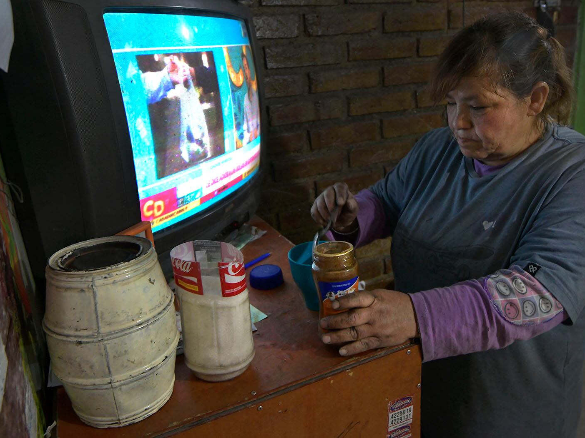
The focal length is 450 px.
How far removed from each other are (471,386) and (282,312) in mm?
486

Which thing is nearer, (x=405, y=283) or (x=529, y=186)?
(x=529, y=186)

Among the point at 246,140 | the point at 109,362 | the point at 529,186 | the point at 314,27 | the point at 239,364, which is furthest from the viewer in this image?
the point at 314,27

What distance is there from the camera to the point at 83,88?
68 centimetres

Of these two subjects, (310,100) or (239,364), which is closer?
(239,364)

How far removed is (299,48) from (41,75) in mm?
1080

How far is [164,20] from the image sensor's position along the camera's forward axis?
836 millimetres

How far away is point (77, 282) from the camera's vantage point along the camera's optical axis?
55 centimetres

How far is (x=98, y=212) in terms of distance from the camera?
0.73m

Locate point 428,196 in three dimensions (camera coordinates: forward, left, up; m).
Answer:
(1.17, -0.35, 0.06)

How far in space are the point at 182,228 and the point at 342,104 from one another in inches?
39.6

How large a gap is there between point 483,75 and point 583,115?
1.76 m

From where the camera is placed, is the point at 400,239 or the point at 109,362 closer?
the point at 109,362

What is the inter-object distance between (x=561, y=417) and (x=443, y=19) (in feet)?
4.84

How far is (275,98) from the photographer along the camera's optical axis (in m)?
1.60

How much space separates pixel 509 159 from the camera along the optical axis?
3.35ft

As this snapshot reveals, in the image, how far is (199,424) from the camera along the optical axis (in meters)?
0.63

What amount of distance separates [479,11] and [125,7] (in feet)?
5.34

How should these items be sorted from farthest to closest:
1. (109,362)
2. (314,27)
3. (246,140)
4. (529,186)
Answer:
(314,27), (246,140), (529,186), (109,362)

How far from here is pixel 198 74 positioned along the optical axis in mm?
925

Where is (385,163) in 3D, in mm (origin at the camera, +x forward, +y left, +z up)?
(1874, -385, 233)

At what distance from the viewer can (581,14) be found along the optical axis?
2072 millimetres

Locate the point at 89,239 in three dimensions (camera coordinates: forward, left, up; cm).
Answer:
(74, 33, -3)
